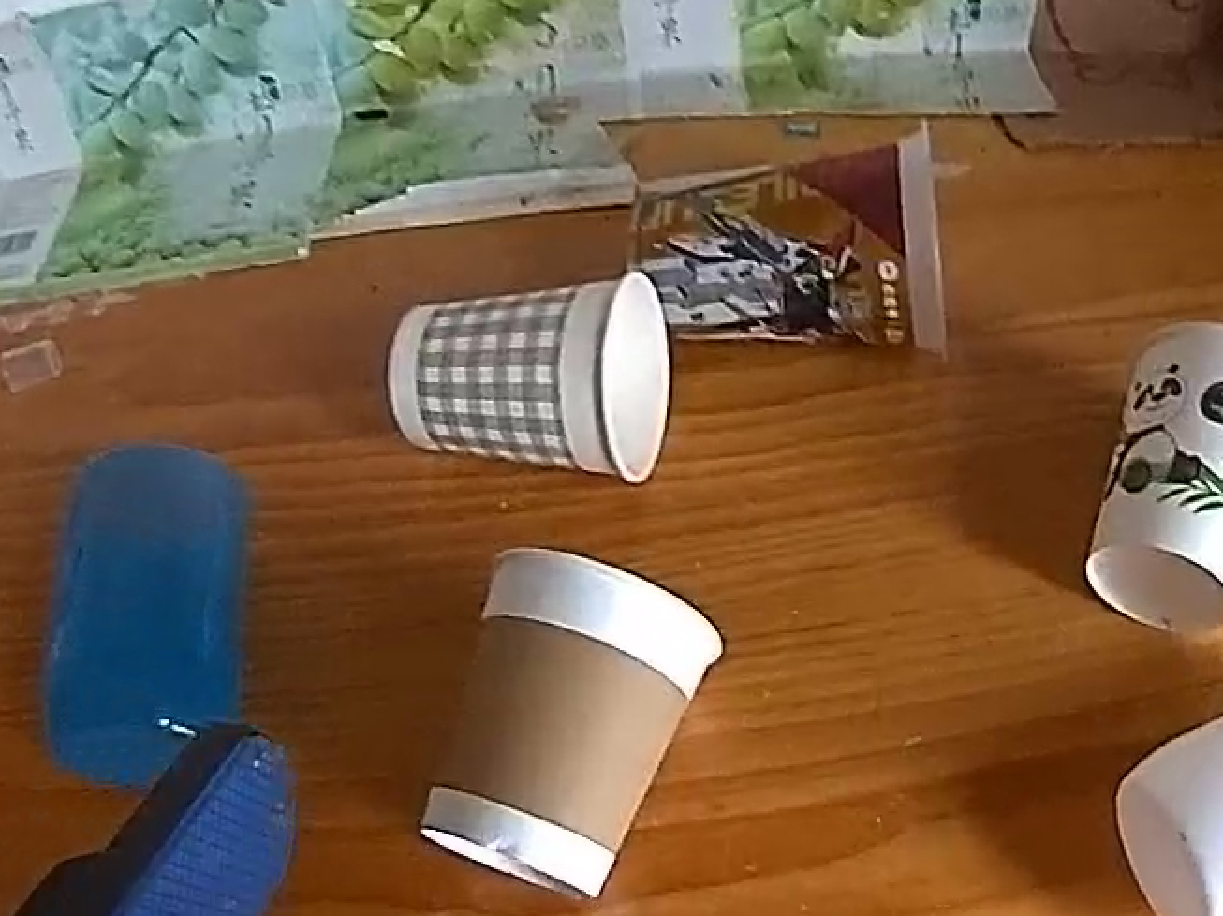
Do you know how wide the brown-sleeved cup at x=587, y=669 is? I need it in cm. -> To fit around the brown-sleeved cup at x=587, y=669, the fingers should spread 5.5 cm.
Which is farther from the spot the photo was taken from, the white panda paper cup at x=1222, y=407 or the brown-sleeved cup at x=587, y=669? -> Comparing how far the white panda paper cup at x=1222, y=407 and the brown-sleeved cup at x=587, y=669 are from the camera, the farther is the white panda paper cup.
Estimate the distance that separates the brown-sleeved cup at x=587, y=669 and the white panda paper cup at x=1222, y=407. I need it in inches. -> The brown-sleeved cup at x=587, y=669 and the white panda paper cup at x=1222, y=407 sit about 8.3 in from each other.
